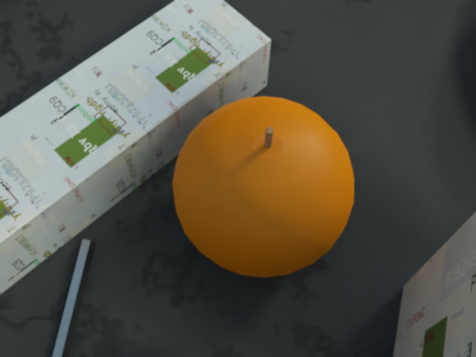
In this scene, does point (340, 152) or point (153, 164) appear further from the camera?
point (153, 164)

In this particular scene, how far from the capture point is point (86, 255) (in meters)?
0.240

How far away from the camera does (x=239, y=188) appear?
0.194 m

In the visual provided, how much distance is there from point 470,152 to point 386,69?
0.060 m

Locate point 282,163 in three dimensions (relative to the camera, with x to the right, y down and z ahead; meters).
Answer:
(0.015, -0.005, 0.195)

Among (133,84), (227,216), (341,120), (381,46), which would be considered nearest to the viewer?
(227,216)

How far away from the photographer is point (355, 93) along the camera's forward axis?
0.286m

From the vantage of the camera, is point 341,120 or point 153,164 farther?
point 341,120

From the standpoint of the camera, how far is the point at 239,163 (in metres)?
0.195

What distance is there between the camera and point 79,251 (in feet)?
0.793

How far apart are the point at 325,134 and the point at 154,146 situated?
78 mm

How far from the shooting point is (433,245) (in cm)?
25.1

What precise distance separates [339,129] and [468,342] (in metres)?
0.145

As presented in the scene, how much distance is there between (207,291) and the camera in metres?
0.240

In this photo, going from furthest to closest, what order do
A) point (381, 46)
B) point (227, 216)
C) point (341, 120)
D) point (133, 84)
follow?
point (381, 46) → point (341, 120) → point (133, 84) → point (227, 216)

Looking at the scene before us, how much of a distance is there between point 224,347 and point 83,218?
81mm

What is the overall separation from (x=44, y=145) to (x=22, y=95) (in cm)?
6.7

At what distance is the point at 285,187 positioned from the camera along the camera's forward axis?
193 millimetres

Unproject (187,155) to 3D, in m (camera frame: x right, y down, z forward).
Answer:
(-0.019, -0.008, 0.209)

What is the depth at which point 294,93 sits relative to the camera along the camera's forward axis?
286mm

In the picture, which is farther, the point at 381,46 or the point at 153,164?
the point at 381,46

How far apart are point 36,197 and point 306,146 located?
105 millimetres

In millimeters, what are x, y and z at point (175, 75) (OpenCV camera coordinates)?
(-27, -44, 246)
